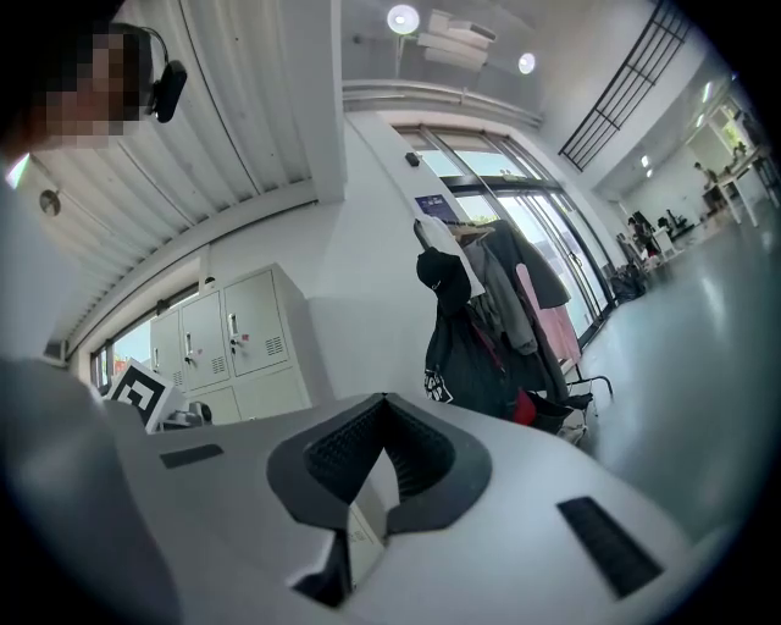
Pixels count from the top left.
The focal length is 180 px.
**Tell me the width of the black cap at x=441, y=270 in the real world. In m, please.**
around 0.127 m

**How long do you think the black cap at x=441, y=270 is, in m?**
around 0.214 m

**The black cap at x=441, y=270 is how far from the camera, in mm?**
around 559 mm

